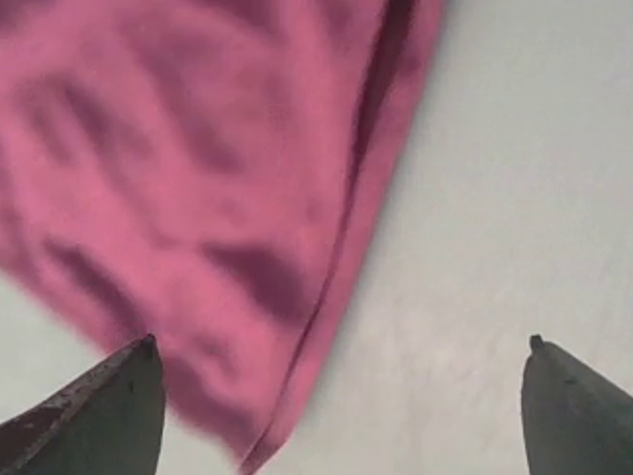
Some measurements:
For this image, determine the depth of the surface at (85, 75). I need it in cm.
roughly 28.6cm
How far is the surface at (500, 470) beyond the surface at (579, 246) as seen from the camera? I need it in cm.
roughly 3.9cm
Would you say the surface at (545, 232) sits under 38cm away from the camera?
yes
